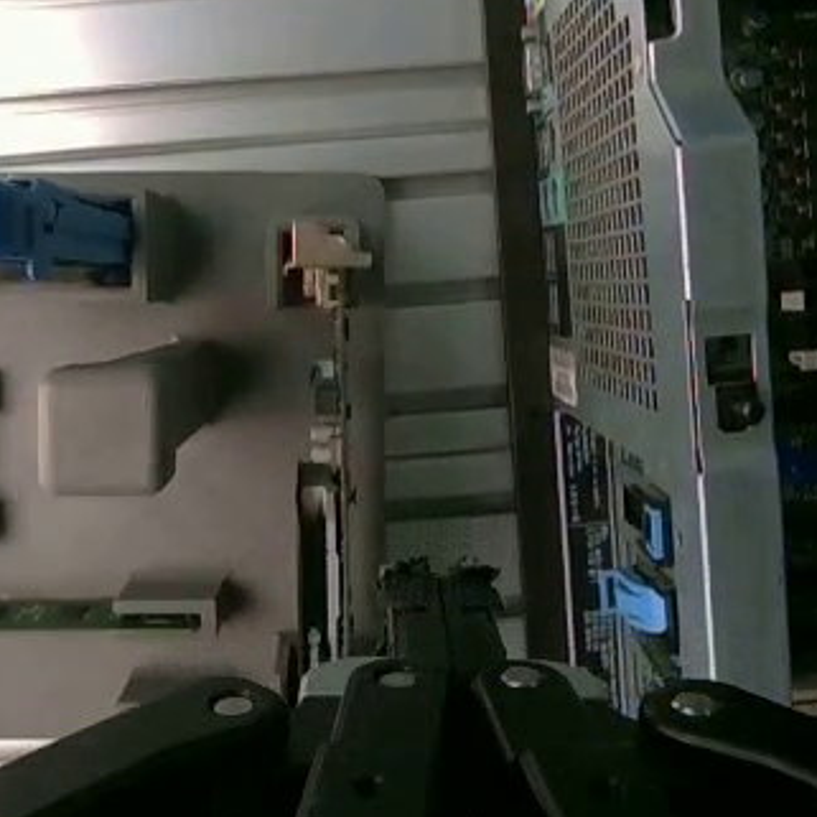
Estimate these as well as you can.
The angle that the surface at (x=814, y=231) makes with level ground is 2°.
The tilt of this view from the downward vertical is 7°.
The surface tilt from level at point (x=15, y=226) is 83°.
